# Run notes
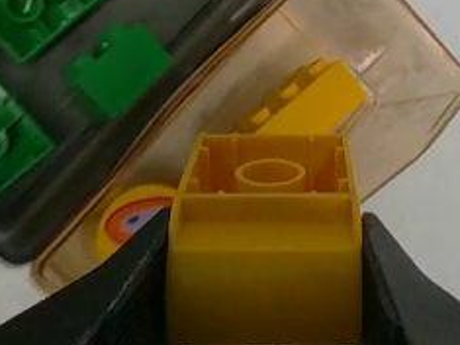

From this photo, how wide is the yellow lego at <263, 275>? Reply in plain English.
3.1 cm or so.
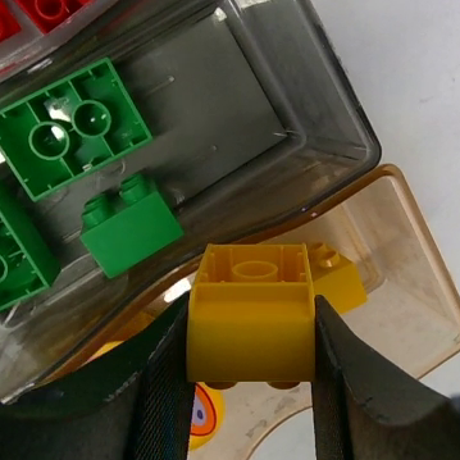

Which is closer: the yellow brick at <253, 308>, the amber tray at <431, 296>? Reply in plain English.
The yellow brick, it seems.
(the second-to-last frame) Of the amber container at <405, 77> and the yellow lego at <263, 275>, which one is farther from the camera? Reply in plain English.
The amber container is more distant.
